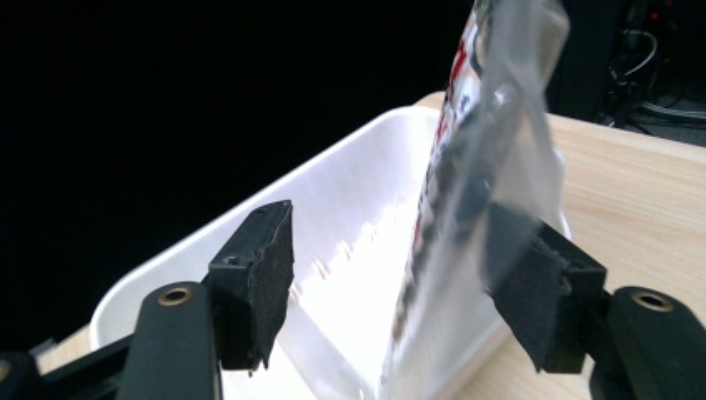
Query: please estimate depth for the point at (x=497, y=364)
(in centimeters) Round it.
Result: 21 centimeters.
Query: What is the direct line distance between the point at (x=448, y=22) and the point at (x=358, y=372), in centimeters? Round it.
Result: 116 centimeters.
Query: Which object, the point at (x=448, y=22) or the point at (x=373, y=175), has more distance to the camera?
Result: The point at (x=448, y=22).
Query: From this vantage point, how far off is the point at (x=377, y=252), in centimeters? Round it.
Result: 29 centimeters.
Query: Is it the point at (x=358, y=372) or the point at (x=310, y=187) that's closer to the camera?
Result: The point at (x=358, y=372).
Query: Please tell me the depth of the point at (x=673, y=209) as seen from the camera. (in centimeters) Round it.
Result: 25 centimeters.
